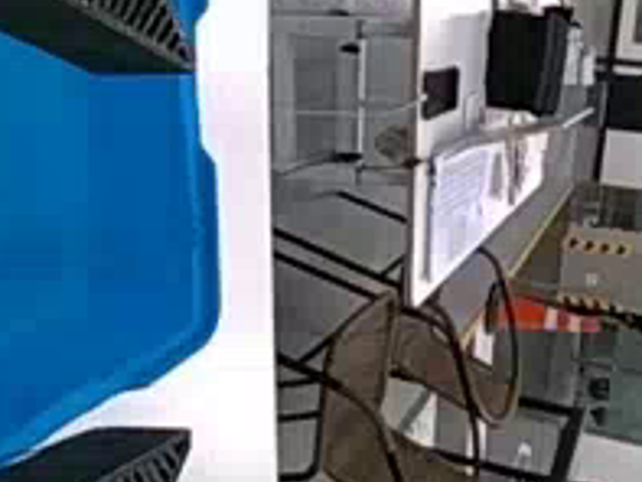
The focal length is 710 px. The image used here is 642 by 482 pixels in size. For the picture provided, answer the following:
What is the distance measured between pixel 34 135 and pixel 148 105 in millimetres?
62

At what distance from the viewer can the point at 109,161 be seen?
449mm

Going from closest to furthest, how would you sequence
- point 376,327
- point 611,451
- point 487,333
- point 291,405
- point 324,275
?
1. point 376,327
2. point 324,275
3. point 291,405
4. point 487,333
5. point 611,451

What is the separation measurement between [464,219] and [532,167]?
2.186 ft

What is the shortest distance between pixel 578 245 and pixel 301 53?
21.639 ft

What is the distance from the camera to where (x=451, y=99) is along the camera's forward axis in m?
1.260

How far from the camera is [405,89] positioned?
2943mm

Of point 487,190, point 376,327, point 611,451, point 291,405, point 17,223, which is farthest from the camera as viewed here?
point 611,451

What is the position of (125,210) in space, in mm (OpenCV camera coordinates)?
(-116, -19, 457)

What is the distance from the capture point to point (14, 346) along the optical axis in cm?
42.6

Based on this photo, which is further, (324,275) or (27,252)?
(324,275)

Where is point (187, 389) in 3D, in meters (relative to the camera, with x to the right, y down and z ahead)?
(-0.104, 0.120, 0.591)

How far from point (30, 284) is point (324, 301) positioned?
2204mm

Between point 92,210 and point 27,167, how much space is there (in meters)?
0.054

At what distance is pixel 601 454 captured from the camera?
9161 millimetres

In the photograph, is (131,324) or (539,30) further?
(539,30)

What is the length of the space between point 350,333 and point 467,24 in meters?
0.774

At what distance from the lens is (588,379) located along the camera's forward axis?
9414 mm

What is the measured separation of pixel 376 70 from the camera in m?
2.642

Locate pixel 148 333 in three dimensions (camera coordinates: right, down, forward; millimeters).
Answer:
(-102, 57, 451)

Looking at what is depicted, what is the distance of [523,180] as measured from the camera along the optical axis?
1937mm

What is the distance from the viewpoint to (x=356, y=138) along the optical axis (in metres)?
2.381

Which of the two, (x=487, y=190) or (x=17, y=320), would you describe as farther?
(x=487, y=190)
